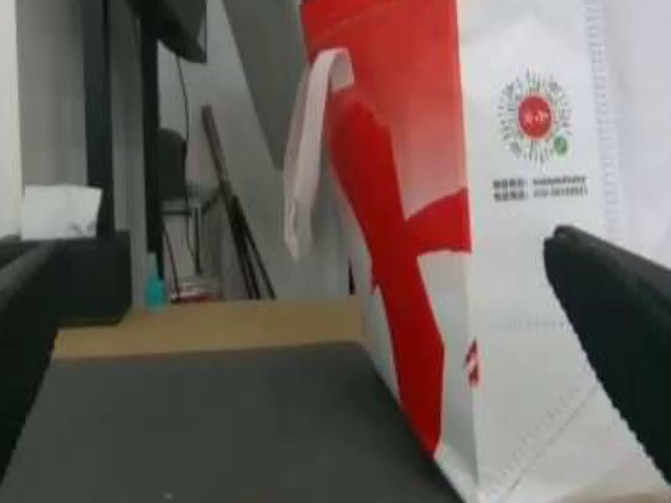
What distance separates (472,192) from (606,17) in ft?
0.376

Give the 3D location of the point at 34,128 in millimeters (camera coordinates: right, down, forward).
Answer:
(-496, -150, 906)

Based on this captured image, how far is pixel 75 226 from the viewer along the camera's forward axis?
82.3cm

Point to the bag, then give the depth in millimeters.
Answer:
[548, 201], 364 millimeters

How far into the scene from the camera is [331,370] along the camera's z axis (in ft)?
2.082

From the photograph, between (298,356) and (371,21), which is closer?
(371,21)

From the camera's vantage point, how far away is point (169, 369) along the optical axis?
0.633 meters

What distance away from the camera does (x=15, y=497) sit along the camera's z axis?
38.5cm

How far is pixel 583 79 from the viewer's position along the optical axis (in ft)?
1.211

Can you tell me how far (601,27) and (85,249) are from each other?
0.666 metres

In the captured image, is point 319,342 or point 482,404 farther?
point 319,342

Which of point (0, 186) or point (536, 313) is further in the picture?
point (0, 186)

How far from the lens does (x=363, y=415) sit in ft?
1.720

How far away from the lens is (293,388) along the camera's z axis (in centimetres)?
58.7

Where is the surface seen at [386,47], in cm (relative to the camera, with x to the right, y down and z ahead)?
(3.2, -10.1, 39.1)

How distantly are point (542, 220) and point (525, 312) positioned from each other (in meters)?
0.042

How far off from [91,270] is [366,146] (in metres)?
0.533

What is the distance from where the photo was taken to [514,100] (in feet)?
1.201
